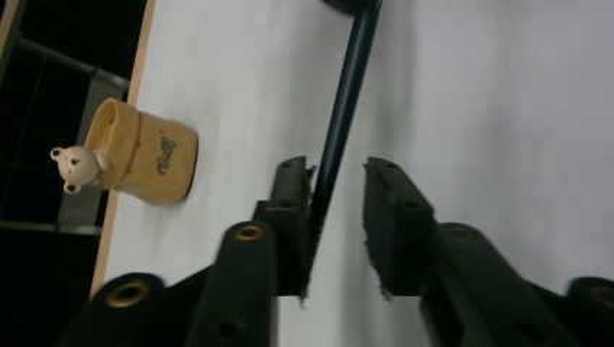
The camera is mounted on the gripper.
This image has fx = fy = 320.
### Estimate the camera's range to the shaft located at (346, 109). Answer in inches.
Approximately 3.6 inches.

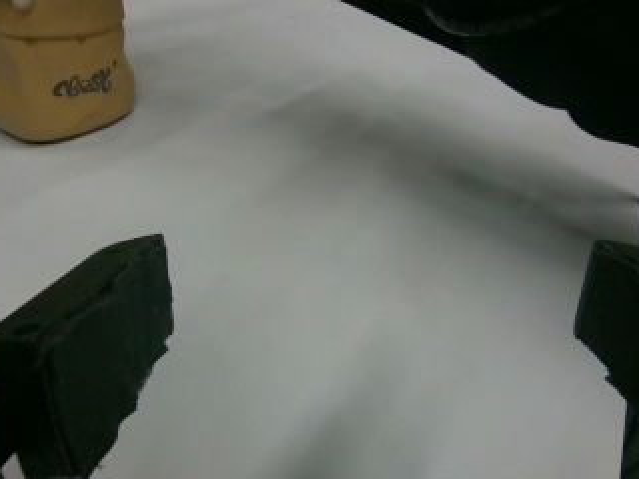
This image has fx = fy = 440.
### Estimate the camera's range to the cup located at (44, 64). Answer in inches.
Approximately 8.8 inches.

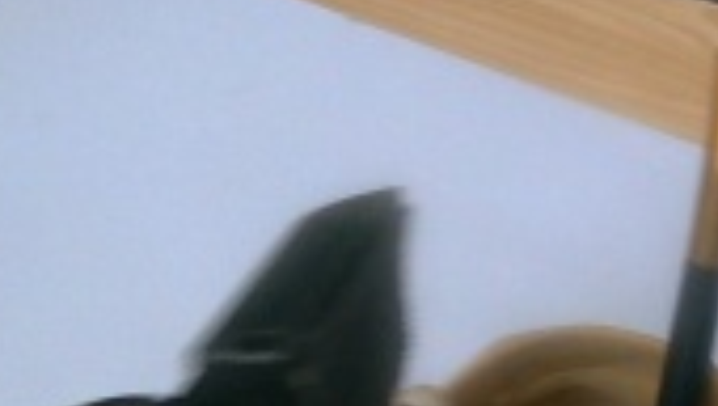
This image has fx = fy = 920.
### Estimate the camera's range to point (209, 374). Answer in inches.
Approximately 3.0 inches.

